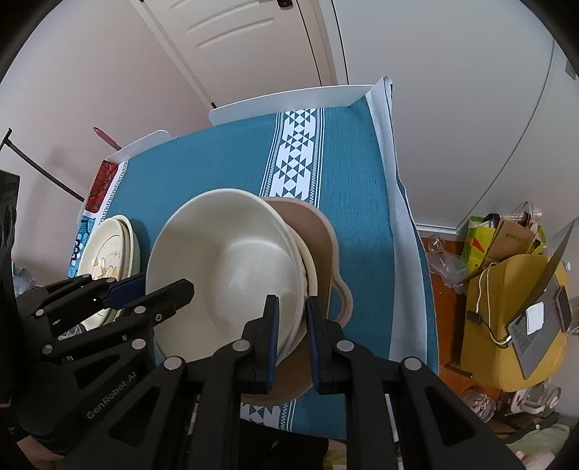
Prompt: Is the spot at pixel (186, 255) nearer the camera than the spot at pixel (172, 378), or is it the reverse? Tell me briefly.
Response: Should be the spot at pixel (172, 378).

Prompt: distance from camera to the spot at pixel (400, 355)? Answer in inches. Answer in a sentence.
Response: The depth is 5.9 inches.

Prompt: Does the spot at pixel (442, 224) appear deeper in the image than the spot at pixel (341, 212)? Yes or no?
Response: yes

